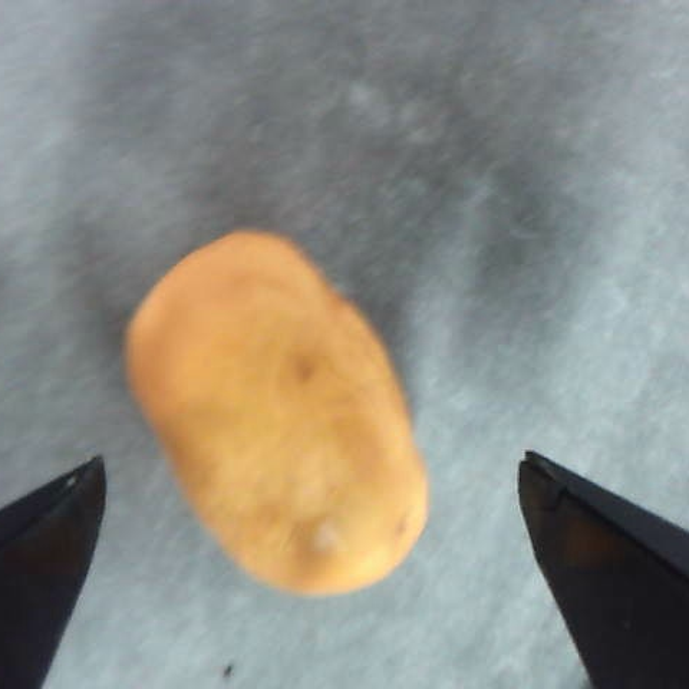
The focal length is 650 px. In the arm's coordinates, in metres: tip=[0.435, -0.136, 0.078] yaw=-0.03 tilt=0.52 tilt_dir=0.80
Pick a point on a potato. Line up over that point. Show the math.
Potato: pixel (263, 381)
Where the gripper would land: (304, 472)
Gap right in the image ≈ -0.009 m
Gap up in the image ≈ 0.020 m
Image right, in the arm's axes = (cos(yaw), sin(yaw)) = (cos(-0.03), sin(-0.03)) = (1.000, -0.030)
Image up, in the arm's axes = (-sin(yaw), cos(yaw)) = (0.030, 1.000)
Move = gap right × image right + gap up × image up = -0.009 × (1.000, -0.030) + 0.020 × (0.030, 1.000) = (-0.008, 0.020) m
New position = tip + move = (0.435, -0.136) + (-0.008, 0.020) = (0.427, -0.116) m
Length of the move = √((-0.008)² + 0.020²) = 0.022 m
Lined up before the move (within 0.02 m)? 0.022 ≥ 0.02, so no
